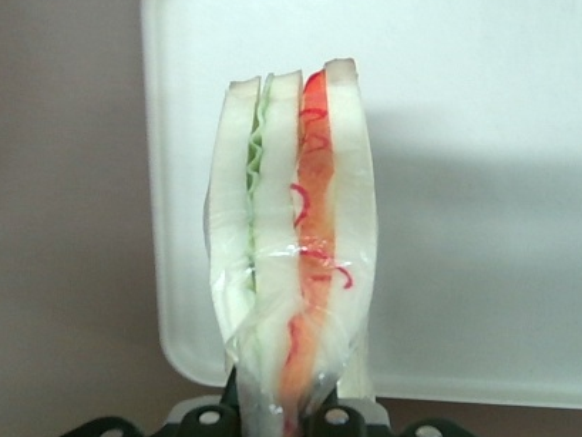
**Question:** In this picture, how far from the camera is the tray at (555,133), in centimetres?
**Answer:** 30.3 centimetres

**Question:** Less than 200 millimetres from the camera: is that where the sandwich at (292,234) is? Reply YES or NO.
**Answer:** YES

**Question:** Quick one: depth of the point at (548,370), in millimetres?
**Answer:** 350 millimetres

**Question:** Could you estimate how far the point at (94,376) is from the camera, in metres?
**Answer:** 0.395 metres

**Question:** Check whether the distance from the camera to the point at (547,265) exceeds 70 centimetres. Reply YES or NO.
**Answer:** NO

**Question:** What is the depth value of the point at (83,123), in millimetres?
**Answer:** 339 millimetres

